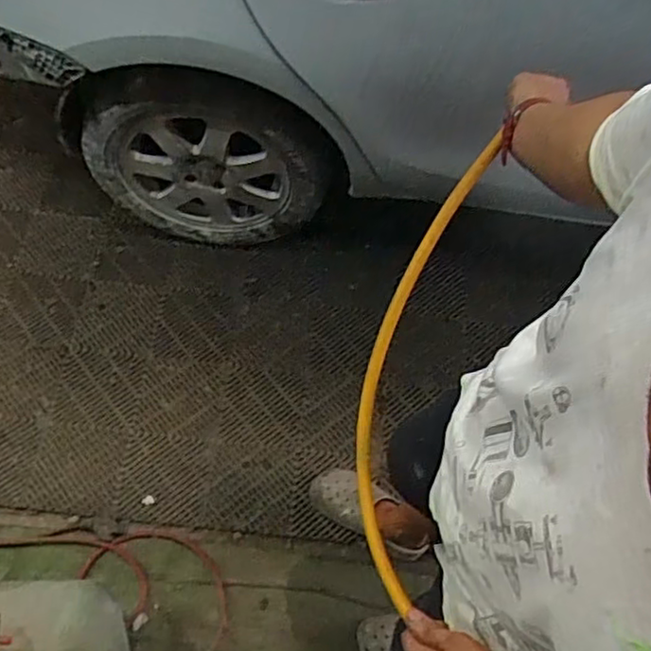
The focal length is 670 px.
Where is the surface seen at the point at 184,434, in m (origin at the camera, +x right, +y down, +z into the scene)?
(-0.342, 0.264, 1.613)

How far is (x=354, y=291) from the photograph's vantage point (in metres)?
1.80

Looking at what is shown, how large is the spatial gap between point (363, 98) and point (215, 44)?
30.9 centimetres

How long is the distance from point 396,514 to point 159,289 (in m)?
0.88

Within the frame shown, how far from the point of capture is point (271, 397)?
1.68 m

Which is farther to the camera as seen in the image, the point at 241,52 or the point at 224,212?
the point at 224,212

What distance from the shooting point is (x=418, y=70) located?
50.89 inches

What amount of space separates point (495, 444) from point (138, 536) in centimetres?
120.1

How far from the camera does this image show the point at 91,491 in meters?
1.53

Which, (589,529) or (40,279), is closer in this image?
(589,529)

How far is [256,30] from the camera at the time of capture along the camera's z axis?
48.68 inches

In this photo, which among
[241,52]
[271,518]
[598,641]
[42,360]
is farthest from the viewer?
[42,360]

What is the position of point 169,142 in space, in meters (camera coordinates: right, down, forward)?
(-0.356, -0.419, 1.528)

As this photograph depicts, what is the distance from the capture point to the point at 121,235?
1.88m

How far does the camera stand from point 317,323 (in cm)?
177.6

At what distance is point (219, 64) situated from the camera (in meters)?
1.29

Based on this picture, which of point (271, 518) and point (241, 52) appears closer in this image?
point (241, 52)

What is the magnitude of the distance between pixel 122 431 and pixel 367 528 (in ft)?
3.39

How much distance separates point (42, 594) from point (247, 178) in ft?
3.28

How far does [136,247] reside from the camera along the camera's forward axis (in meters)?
1.86

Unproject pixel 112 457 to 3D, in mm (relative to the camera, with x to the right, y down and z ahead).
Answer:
(-504, 312, 1578)

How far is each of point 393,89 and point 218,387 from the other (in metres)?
0.83

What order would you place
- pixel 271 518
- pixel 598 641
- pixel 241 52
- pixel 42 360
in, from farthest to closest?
pixel 42 360 → pixel 271 518 → pixel 241 52 → pixel 598 641
